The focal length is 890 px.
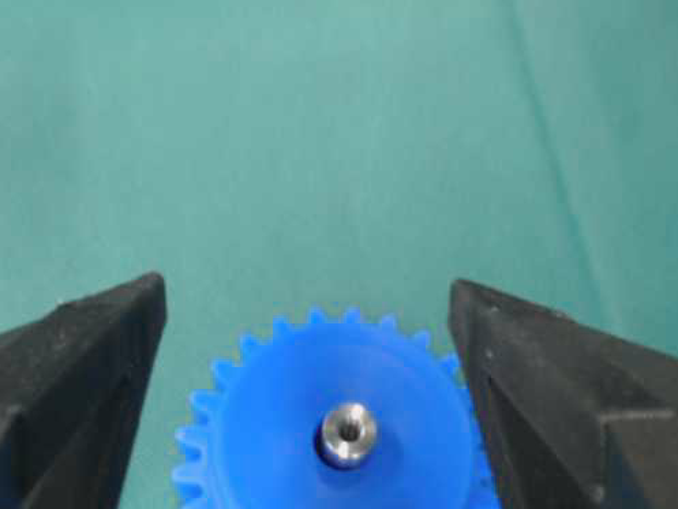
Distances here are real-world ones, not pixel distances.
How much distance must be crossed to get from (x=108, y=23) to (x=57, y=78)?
0.028 metres

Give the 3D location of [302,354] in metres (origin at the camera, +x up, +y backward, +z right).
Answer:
(-0.023, -0.207, -0.009)

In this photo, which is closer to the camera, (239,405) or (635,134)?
(239,405)

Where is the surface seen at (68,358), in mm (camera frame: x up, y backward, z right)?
(-12, -105, -32)

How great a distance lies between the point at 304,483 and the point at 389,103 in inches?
5.86

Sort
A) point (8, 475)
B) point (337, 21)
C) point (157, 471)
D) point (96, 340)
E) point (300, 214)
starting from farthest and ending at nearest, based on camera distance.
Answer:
point (337, 21), point (300, 214), point (157, 471), point (96, 340), point (8, 475)

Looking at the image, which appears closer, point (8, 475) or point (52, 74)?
point (8, 475)

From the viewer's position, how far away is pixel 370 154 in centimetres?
28.9

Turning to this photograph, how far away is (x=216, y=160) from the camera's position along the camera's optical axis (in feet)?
0.935

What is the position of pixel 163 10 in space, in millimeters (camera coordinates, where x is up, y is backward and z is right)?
(87, -315, -62)

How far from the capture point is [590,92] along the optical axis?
1.001 feet

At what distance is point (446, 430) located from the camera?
0.200 meters

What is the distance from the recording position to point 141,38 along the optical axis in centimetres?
30.8

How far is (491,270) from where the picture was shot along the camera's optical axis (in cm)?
27.0

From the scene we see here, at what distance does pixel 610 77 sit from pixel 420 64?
6.5 centimetres

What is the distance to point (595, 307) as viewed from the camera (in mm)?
266

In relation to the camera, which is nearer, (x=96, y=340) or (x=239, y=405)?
(x=96, y=340)

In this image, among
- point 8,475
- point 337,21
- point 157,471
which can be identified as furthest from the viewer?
point 337,21

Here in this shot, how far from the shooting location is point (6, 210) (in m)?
0.272

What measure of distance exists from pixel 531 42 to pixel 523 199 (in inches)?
2.59

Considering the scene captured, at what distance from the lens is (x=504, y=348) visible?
0.407 feet

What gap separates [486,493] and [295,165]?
12.4cm

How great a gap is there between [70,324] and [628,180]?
21.5cm
